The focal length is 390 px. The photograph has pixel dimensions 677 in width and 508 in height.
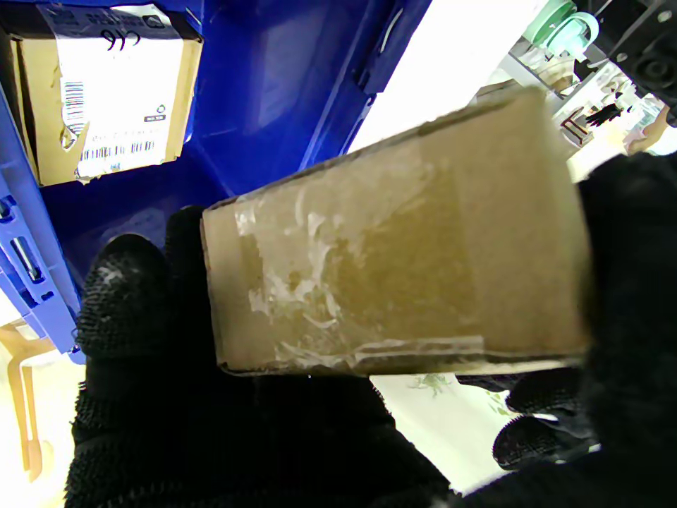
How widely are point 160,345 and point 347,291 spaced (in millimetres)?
48

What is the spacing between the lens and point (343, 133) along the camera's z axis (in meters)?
0.254

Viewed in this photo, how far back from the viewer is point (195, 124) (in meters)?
0.350

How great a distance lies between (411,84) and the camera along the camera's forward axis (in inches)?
24.05

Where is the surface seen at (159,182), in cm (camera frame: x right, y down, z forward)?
(-15.8, -6.3, 33.1)

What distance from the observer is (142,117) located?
26.4cm

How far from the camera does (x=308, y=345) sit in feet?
0.275

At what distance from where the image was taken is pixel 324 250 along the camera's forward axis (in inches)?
3.14

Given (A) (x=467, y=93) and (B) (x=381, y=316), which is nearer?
(B) (x=381, y=316)

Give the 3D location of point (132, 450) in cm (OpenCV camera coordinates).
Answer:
(-4.4, 4.2, 7.9)

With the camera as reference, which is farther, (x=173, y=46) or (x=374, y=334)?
(x=173, y=46)

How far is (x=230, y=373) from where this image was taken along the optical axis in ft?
0.313

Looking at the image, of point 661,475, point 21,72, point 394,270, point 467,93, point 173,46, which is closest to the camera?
point 661,475

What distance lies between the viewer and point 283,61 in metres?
0.255

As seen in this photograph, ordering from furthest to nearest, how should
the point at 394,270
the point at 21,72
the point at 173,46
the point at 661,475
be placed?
the point at 173,46 > the point at 21,72 > the point at 394,270 > the point at 661,475

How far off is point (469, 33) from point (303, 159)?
48.7 cm

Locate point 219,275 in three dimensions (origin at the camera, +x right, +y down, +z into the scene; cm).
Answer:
(-3.0, 0.5, 9.4)

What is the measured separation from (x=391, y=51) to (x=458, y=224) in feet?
0.564

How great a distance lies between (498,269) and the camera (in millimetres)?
65

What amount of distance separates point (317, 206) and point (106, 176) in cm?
30.5

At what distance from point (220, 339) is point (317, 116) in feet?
0.647

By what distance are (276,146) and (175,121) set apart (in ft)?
0.262

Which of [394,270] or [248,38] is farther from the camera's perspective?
[248,38]
